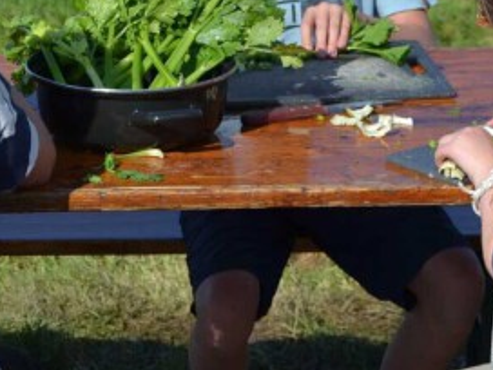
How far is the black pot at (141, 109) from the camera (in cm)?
334.4
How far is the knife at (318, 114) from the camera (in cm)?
358.0
